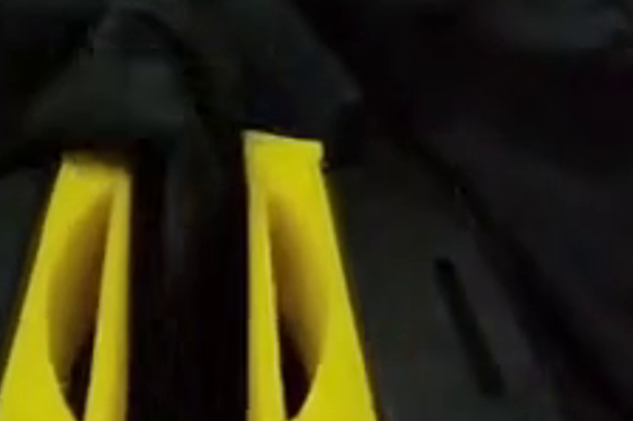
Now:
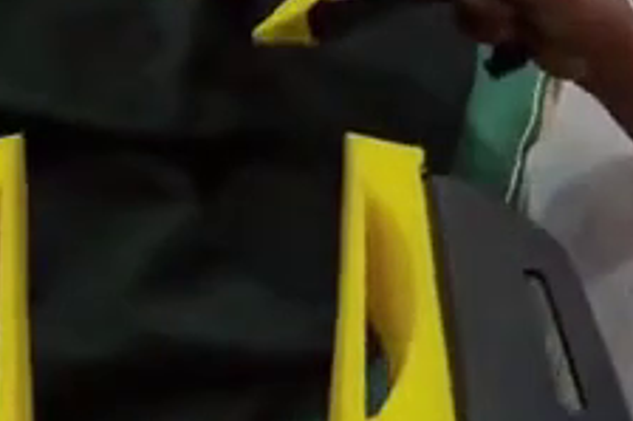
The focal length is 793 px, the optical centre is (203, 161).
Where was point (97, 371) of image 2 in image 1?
out of view
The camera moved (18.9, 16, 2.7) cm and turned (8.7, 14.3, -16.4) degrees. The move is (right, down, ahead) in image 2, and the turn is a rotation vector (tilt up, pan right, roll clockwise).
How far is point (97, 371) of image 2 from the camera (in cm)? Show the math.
Match in image 1: out of view, so can't triangulate
Depth by eye ≈ 25.1 cm
